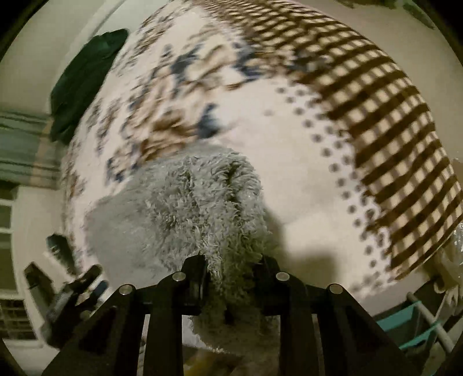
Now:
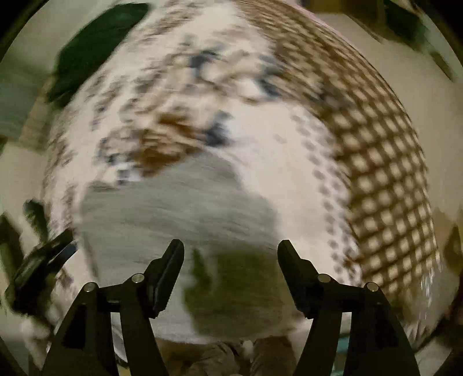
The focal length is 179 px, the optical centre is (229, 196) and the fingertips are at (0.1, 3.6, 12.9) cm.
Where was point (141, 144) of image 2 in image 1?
[143, 154]
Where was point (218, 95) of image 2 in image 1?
[202, 90]
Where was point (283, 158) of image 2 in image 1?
[276, 130]
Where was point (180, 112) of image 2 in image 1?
[171, 116]
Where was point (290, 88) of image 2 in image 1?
[268, 65]
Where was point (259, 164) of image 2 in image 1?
[253, 142]
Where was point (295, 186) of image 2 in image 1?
[294, 156]
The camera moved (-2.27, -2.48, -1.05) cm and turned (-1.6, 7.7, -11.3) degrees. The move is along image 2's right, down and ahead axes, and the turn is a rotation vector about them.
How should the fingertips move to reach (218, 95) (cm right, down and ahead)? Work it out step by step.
In image 1: (202, 90)
Lens distortion: too large to triangulate
Depth by eye: about 24.5 cm
Right of the camera: about -1.7 cm
Down from the camera: about -15.6 cm
Offset = (right, down, depth) - fingertips = (-1.7, -15.6, 24.5) - (0.1, 3.6, 12.9) = (-1.8, -19.2, 11.6) cm
Between the fingers? no
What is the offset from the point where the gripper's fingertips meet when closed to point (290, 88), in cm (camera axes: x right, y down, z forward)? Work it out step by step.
In image 1: (268, 65)
Lens distortion: too large to triangulate
Depth by eye: about 20.9 cm
Right of the camera: about 8.6 cm
Down from the camera: about -15.2 cm
Offset = (right, down, depth) - fingertips = (8.6, -15.2, 20.9) - (0.1, 3.6, 12.9) = (8.5, -18.8, 8.0) cm
Between the fingers? no
